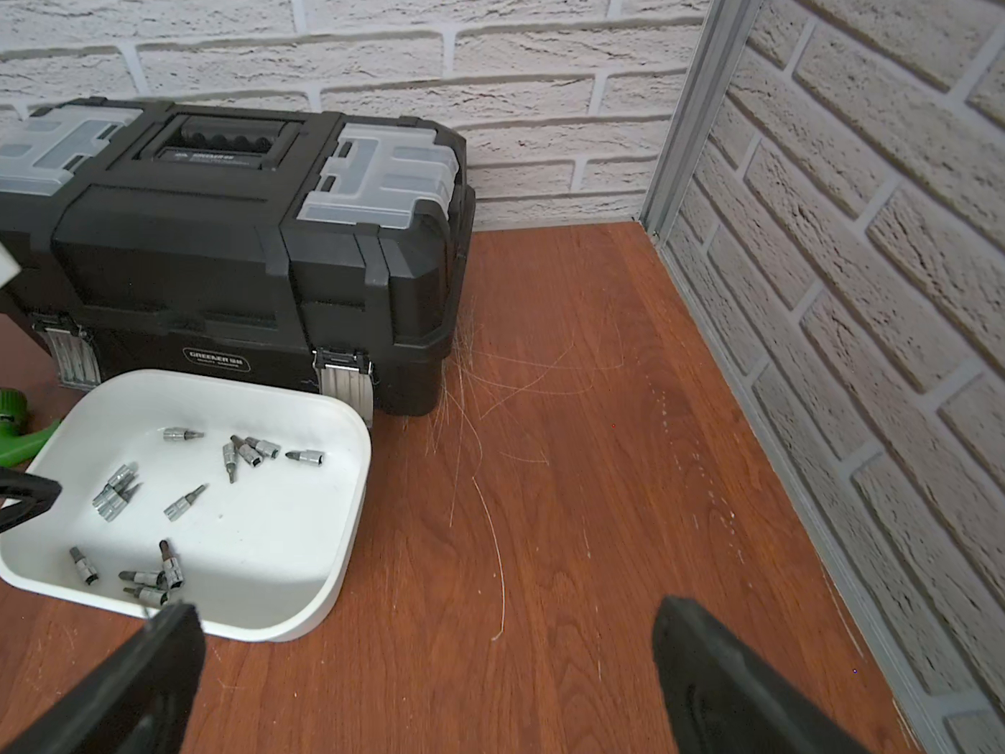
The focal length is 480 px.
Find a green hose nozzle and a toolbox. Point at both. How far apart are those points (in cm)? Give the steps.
Green hose nozzle: pixel (6, 448), depth ≈ 40.6 cm
Toolbox: pixel (241, 244), depth ≈ 33.3 cm
Gap in the image plane ≈ 26.8 cm
Depth gap = 40.6 − 33.3 = 7.3 cm
Straight-line distance = √(gap in the image plane² + depth gap²) = √(26.8² + 7.3²) = 27.8 cm
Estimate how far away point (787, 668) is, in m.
0.322
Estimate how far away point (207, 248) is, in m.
0.336
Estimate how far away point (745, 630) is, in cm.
33.6
